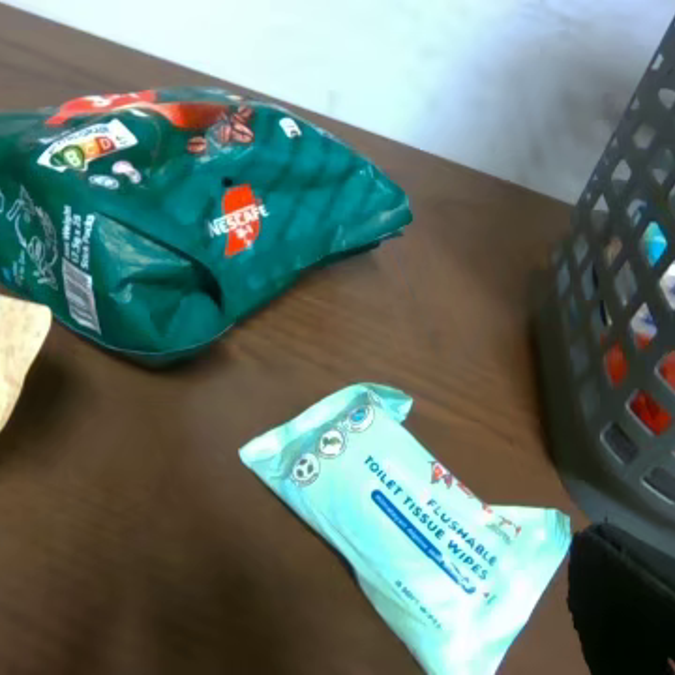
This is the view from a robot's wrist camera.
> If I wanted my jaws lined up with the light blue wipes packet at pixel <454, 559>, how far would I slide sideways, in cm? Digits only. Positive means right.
6.6
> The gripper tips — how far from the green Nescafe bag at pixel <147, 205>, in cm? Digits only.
21.1
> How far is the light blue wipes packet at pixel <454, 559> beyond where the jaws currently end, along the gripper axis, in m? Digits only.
0.092
